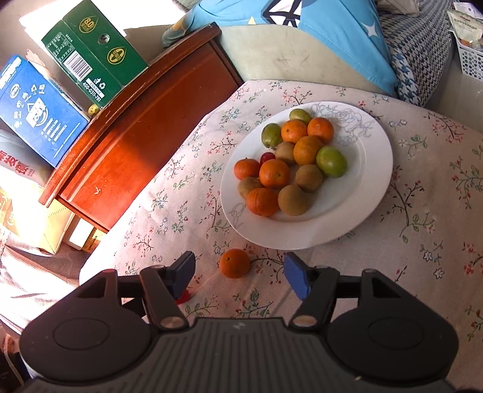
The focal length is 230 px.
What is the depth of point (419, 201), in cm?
15.4
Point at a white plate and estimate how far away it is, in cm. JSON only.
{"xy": [346, 199], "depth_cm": 19.1}
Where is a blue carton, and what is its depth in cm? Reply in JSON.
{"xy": [61, 125], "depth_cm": 34.9}
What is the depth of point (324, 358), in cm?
4.1
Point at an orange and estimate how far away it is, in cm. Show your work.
Location: (235, 261)
Edge pixels: (219, 263), (250, 263)
Size in the image = 250 − 219 = 31 px
Physical size ≈ 3.0 cm
Distance = focal length × physical size / size in the image = 230 × 3.0 / 31 = 22.3 cm
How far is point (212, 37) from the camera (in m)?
0.36
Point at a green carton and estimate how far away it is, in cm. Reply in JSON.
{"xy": [84, 43], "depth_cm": 23.1}
